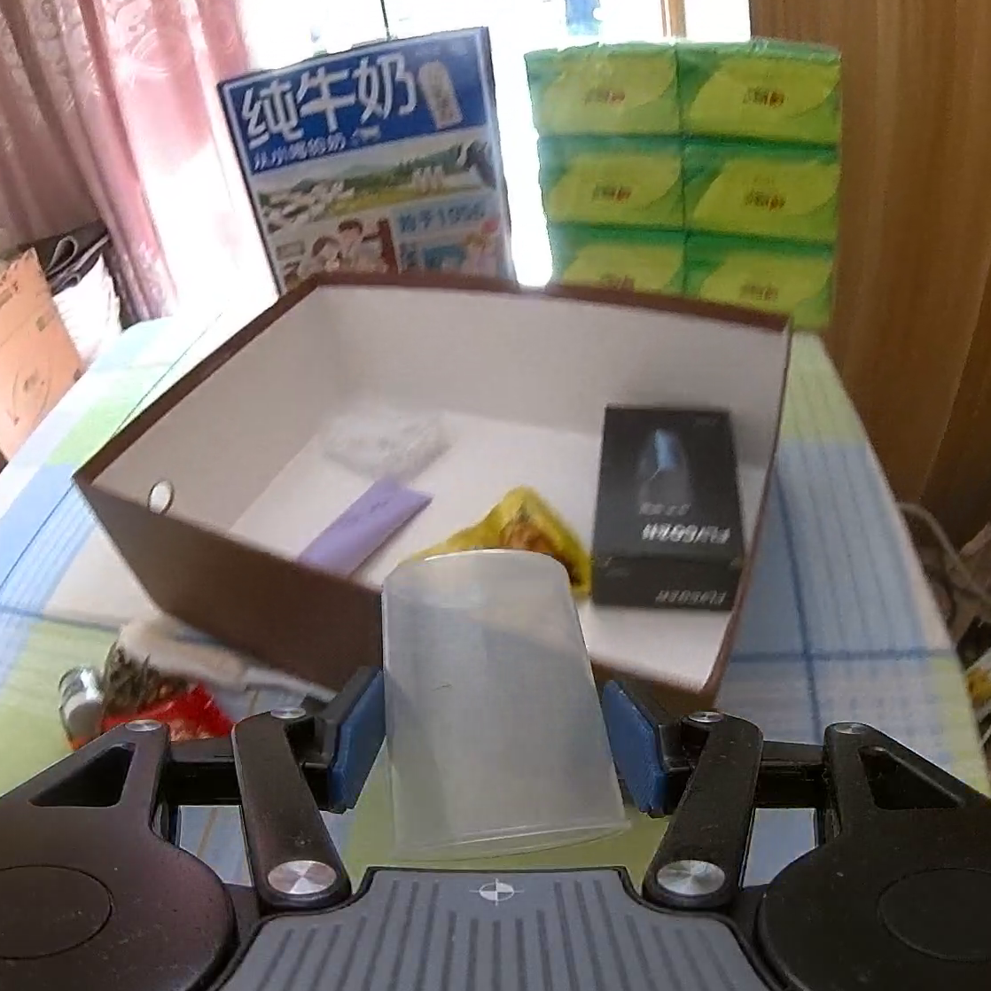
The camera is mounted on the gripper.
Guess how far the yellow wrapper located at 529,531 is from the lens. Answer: It's roughly 15.1in from the lens.
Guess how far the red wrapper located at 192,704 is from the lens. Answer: It's roughly 13.0in from the lens.
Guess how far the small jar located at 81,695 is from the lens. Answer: It's roughly 12.8in from the lens.
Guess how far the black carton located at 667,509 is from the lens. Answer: It's roughly 13.5in from the lens.
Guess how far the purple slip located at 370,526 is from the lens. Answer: It's roughly 16.1in from the lens.
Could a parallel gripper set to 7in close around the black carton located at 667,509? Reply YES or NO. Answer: YES
